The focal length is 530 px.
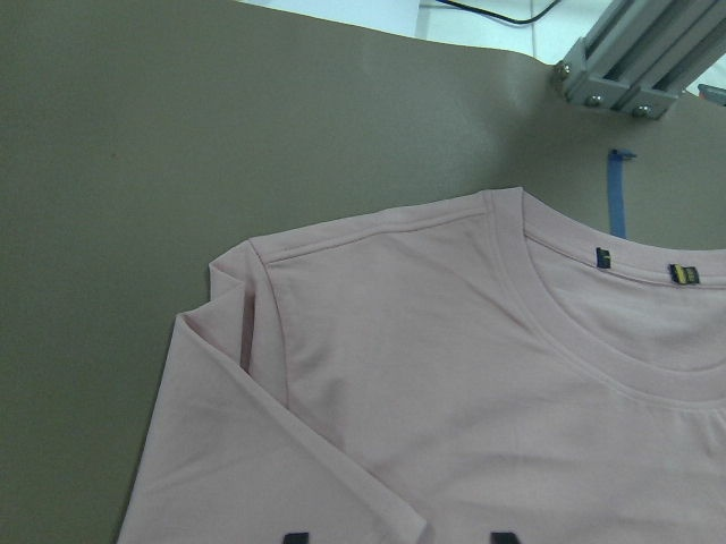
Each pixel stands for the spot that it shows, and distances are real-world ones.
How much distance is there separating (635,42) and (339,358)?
230 millimetres

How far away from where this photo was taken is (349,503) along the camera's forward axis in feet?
0.753

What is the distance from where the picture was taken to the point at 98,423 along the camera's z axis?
223 mm

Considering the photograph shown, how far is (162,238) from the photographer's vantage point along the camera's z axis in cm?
25.6

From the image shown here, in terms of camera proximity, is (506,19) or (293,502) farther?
(506,19)

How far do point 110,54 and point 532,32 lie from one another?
0.378 meters

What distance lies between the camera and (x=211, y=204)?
0.874 ft

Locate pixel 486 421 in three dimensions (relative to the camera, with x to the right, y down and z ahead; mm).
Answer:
(59, 70, 253)

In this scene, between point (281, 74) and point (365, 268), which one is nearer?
point (365, 268)

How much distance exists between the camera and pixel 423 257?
10.95 inches

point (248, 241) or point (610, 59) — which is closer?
point (248, 241)

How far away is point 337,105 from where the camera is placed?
300 millimetres

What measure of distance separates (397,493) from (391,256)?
11.4 centimetres

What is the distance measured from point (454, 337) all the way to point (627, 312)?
0.338ft

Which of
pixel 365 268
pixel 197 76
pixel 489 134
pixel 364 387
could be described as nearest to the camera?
pixel 364 387

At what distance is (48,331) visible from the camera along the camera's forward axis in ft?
0.760

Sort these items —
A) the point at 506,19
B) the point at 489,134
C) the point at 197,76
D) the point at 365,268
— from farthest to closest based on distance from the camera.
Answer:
the point at 506,19, the point at 489,134, the point at 197,76, the point at 365,268

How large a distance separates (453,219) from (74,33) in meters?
0.229

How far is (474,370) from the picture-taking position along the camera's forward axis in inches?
10.28

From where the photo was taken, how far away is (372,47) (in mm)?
319

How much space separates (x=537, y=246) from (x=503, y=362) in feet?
0.232

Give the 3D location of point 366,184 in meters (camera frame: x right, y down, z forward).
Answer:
(0.002, -0.050, 0.287)

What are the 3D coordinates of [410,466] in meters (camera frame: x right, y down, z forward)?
(0.021, 0.087, 0.240)
